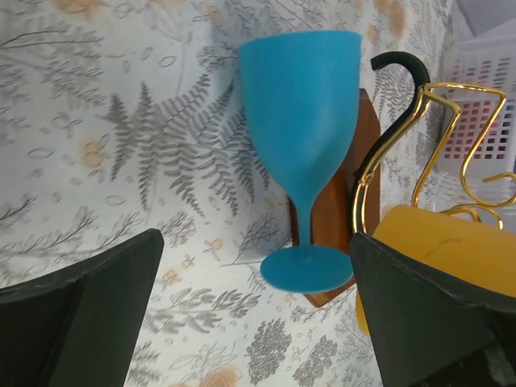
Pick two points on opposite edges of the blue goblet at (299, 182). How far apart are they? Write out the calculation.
Physical size ≈ 16.3 cm
Edges: (299, 32), (299, 292)
Size in pixels = 292 − 32 = 260 px
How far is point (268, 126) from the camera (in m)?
0.193
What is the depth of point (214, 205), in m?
0.233
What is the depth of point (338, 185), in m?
0.306
